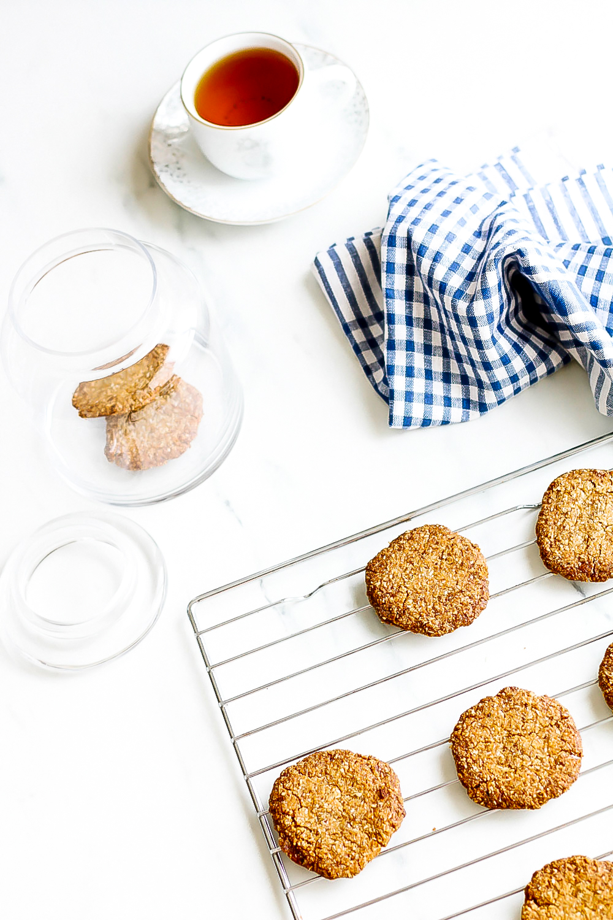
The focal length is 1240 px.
At full length, the amber tea seen at column 246, row 88 measures close to 7 cm.
As the crow flies, the amber tea seen at column 246, row 88 to the oatmeal cookie seen at column 335, row 811 is 45 cm.
Width-wise, the saucer seen at column 261, row 193 comes in at 14 cm.
The segment joining the saucer seen at column 261, row 193 and the white teacup seen at column 260, row 135 has a length of 5 cm.
